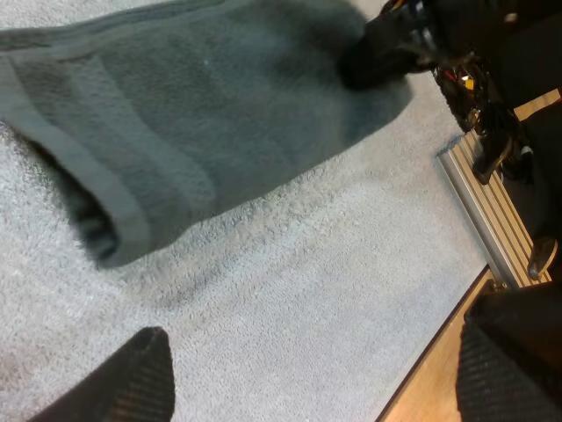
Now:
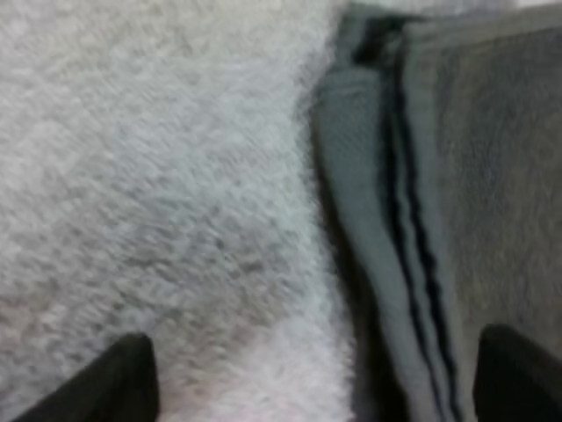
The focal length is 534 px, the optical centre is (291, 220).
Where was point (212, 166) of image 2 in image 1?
out of view
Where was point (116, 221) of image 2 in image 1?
out of view
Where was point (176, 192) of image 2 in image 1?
out of view
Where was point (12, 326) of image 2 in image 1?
out of view
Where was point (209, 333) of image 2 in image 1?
out of view
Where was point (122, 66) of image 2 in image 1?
out of view
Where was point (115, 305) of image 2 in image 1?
out of view
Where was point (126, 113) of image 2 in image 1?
out of view
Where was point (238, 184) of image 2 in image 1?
out of view
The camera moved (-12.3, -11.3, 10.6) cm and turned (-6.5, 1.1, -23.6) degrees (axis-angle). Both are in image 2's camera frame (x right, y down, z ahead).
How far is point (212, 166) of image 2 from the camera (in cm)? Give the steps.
Match in image 1: out of view, so can't triangulate
Depth by eye ≈ 11.8 cm
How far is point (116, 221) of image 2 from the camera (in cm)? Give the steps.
Match in image 1: out of view, so can't triangulate
Depth by eye ≈ 10.3 cm
